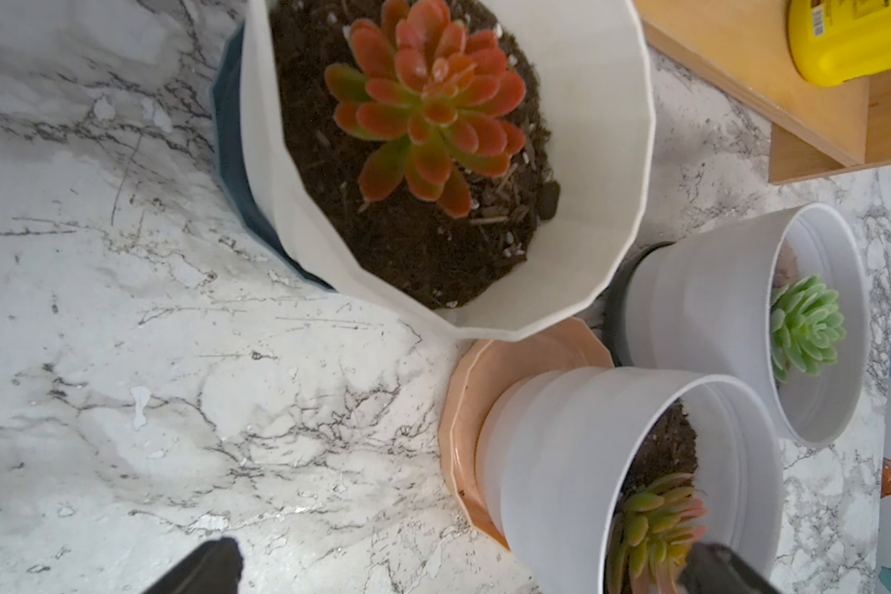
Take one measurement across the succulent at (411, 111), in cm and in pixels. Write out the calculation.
True size ≈ 6.1 cm
Endpoints: (350, 134), (516, 74)
Size in pixels = √((516 − 350)² + (134 − 74)²) = 177 px
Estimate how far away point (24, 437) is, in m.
0.179
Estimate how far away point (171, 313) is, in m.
0.203
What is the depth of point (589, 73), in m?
0.190
